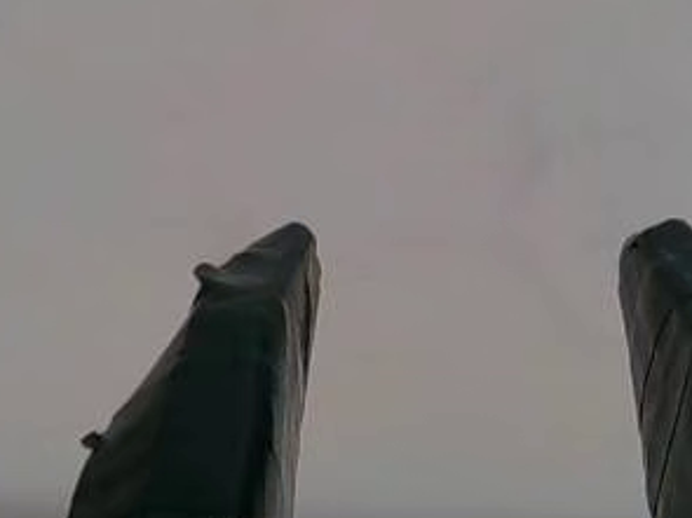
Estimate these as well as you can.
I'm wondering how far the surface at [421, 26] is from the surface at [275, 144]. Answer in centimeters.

11.8 centimeters.

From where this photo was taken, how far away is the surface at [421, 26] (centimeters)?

51.3 centimeters.

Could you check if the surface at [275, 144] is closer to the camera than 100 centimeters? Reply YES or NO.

YES.

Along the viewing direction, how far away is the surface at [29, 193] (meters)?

0.431 meters.

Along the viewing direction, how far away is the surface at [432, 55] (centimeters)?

50.1 centimeters.

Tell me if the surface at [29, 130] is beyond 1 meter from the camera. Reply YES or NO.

NO.

